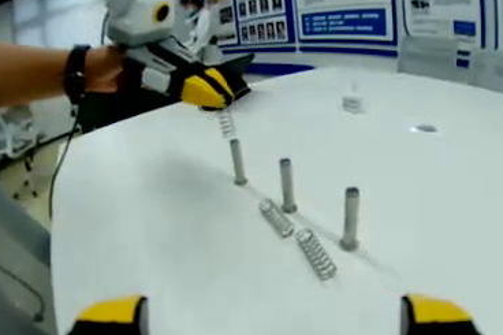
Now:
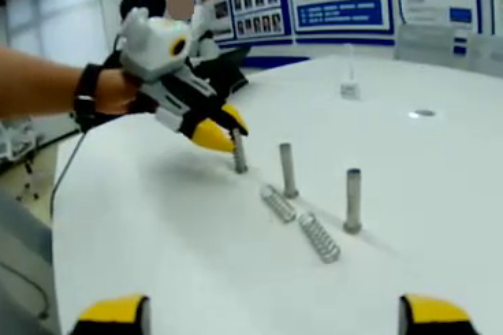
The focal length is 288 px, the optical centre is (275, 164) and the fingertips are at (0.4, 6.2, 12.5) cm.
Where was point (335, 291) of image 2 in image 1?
[332, 306]
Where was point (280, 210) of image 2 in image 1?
[277, 225]
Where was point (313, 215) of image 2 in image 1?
[311, 231]
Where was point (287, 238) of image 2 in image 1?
[284, 253]
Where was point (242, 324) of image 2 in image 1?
out of view
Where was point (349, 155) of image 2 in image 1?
[349, 169]
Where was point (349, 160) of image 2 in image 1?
[348, 176]
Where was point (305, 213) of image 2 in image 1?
[303, 229]
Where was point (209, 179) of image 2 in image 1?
[208, 189]
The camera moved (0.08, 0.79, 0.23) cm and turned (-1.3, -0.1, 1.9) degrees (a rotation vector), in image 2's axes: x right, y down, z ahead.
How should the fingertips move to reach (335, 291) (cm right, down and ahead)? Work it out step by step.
Same point in image 1: (332, 306)
Lens distortion: too large to triangulate
Depth by eye ≈ 18.5 cm
Right of the camera ≈ 4.2 cm
Down from the camera ≈ 8.9 cm
From the fingertips = (right, down, depth) − fingertips = (4.2, 8.9, 18.5) − (0.4, 6.2, 12.5) = (3.8, 2.7, 6.0) cm
Would the fingertips close on that exact spot? no
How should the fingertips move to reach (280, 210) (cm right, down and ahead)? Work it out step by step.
Same point in image 1: (277, 225)
Lens distortion: small
Without the rotation = (277, 225) rotated by (1.3, 0.1, -1.9) degrees = (279, 218)
Disparity in y = 218 − 210 = 8 px, too small to triangulate
Depth by eye ≈ 27.3 cm
Right of the camera = (x − centre x) × depth / focal length = (280 − 275) × 27.3 / 288 = 0.5 cm
Down from the camera = (y − centre y) × depth / focal length = (210 − 164) × 27.3 / 288 = 4.4 cm
From the fingertips = (right, down, depth) − fingertips = (0.5, 4.4, 27.3) − (0.4, 6.2, 12.5) = (0.1, -1.8, 14.8) cm
Would the fingertips close on that exact spot? no
